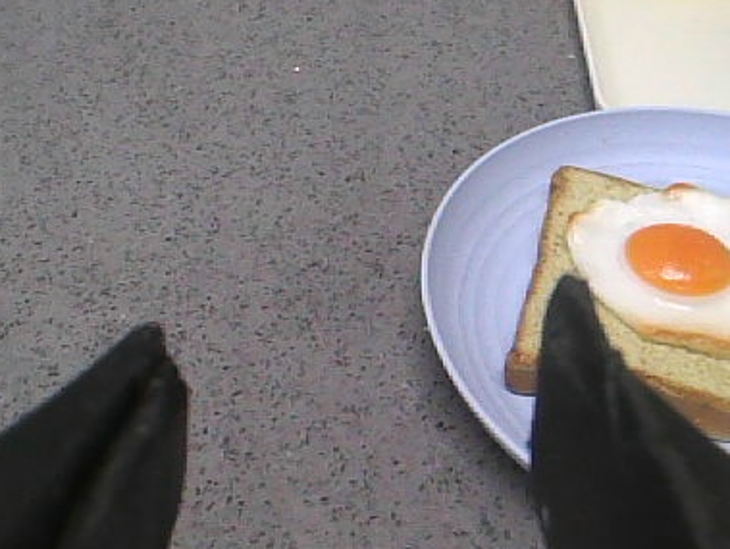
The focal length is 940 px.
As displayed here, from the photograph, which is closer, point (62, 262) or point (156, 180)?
point (62, 262)

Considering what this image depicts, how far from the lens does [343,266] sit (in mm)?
405

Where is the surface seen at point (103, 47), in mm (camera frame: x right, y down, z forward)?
(-148, -128, 527)

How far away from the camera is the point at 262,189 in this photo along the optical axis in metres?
0.441

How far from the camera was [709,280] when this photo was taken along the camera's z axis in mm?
347

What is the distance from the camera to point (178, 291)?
1.301ft

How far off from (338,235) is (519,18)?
20.9 centimetres

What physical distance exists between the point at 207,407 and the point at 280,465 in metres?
0.038

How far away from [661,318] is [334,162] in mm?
179

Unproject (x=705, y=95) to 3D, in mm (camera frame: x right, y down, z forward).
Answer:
(179, -94, 489)

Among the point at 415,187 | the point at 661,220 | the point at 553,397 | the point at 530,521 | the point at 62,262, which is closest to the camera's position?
the point at 553,397

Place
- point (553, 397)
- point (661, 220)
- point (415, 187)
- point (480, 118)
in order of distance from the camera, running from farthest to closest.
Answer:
point (480, 118)
point (415, 187)
point (661, 220)
point (553, 397)

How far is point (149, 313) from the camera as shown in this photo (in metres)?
0.389

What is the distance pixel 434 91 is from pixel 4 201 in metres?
0.219

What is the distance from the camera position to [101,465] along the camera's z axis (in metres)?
0.090

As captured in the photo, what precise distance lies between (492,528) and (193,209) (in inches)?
7.83

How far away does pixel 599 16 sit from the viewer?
1.783ft

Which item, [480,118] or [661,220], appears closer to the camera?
[661,220]

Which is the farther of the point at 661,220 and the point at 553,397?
the point at 661,220

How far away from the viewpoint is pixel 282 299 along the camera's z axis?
39.3cm

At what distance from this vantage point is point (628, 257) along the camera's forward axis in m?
0.358

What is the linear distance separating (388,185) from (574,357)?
0.333m

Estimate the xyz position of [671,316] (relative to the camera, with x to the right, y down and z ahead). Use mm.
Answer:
(110, 15, 341)
